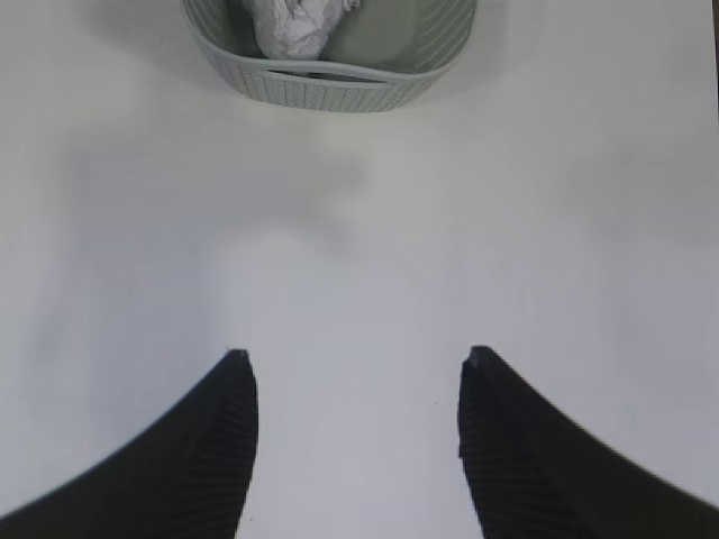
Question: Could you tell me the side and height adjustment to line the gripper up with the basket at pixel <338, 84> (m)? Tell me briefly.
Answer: 0.006 meters to the left and 0.032 meters up, then it's aligned.

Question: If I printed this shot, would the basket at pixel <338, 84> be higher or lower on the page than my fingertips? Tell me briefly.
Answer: In the shot, the basket at pixel <338, 84> appears higher than the fingertips.

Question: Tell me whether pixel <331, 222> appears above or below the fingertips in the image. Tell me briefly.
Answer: Pixel <331, 222> appears above the fingertips in the image.

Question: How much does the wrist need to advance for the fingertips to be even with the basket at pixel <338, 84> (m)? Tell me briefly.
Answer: The basket at pixel <338, 84> is 0.199 meters ahead.

